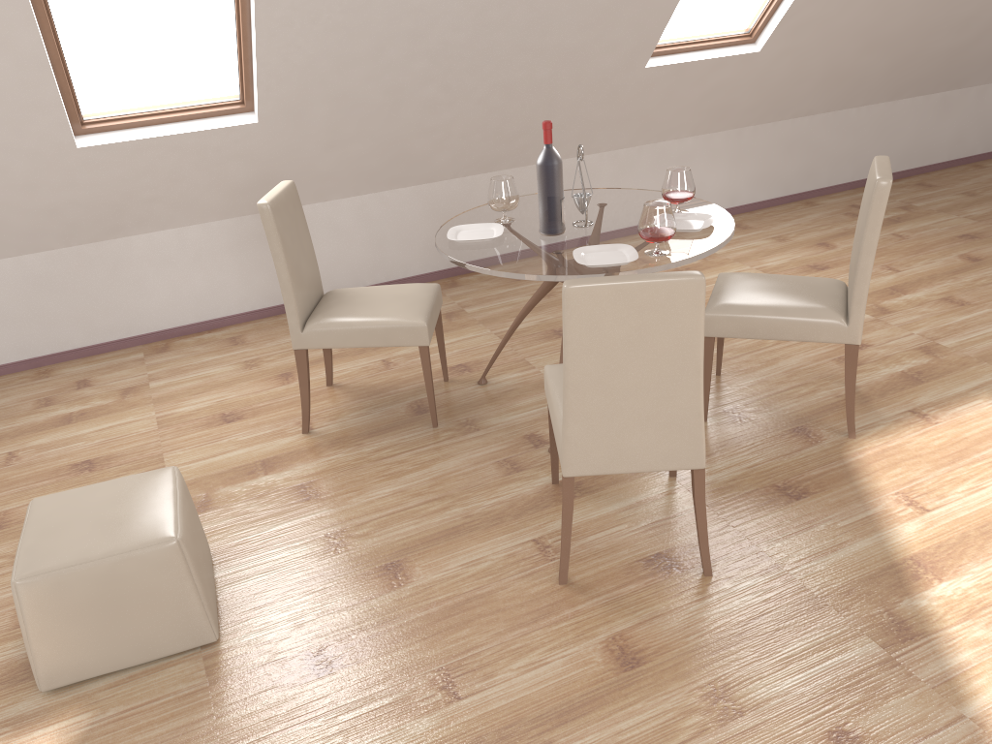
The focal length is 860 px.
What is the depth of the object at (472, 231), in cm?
345.4
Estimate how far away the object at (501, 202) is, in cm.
359.1
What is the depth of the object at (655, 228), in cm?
306.6
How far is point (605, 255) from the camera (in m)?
3.065
